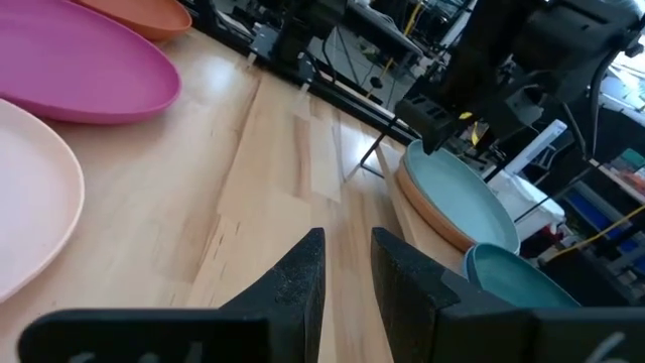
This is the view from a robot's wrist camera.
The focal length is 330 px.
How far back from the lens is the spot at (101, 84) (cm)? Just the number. 30.4
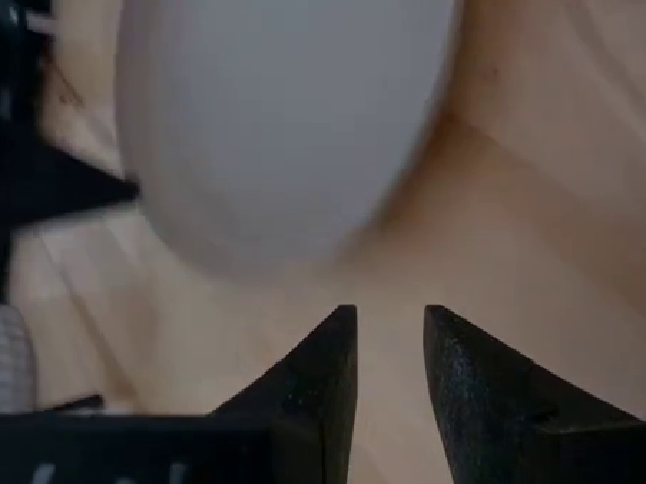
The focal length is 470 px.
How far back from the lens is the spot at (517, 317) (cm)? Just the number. 13.4
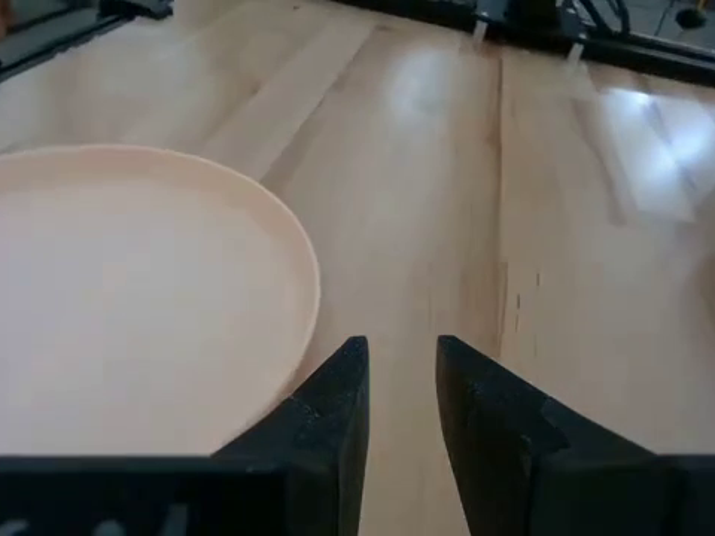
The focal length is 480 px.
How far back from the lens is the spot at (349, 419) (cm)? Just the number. 7.0
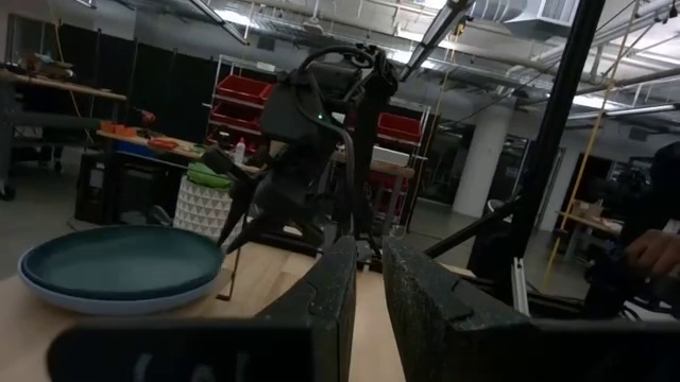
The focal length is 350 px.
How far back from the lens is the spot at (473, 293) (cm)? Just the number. 6.8
